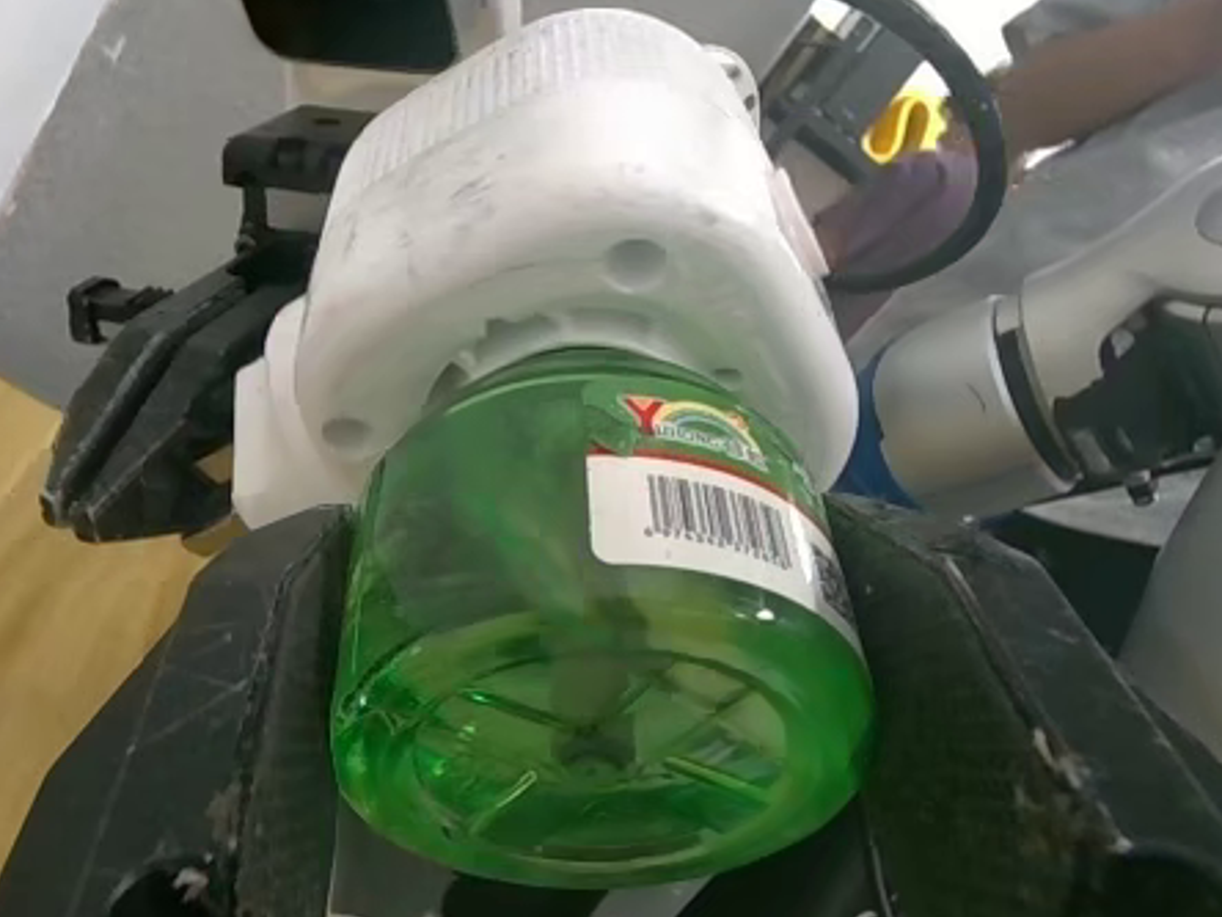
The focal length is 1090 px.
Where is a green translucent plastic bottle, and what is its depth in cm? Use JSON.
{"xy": [601, 681], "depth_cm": 7.7}
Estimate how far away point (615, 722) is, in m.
0.080
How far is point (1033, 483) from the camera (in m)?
0.312
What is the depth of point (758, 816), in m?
0.087
